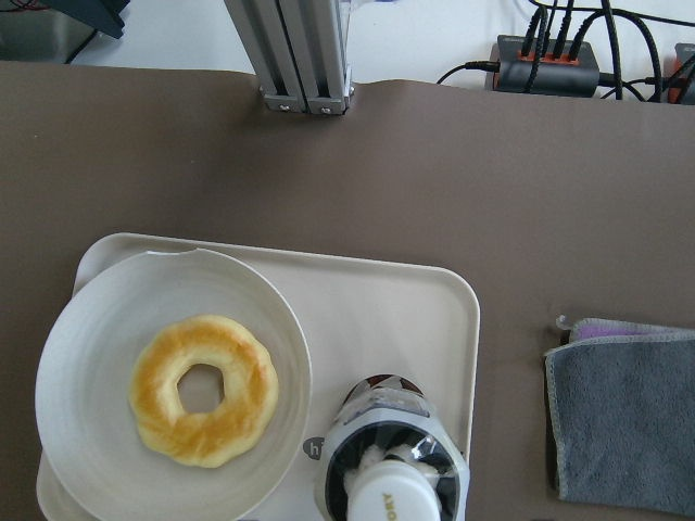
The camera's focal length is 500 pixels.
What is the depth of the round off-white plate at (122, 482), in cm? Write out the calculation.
Actual size ≈ 19.6 cm
Edges: (36, 385), (310, 385)
Size in pixels = 310 − 36 = 274 px
Distance from the camera = focal length × actual size ÷ size in pixels = 500 × 19.6 ÷ 274 = 35.8 cm
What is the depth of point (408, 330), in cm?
37.7
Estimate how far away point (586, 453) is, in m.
0.348
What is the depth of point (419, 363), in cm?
37.3
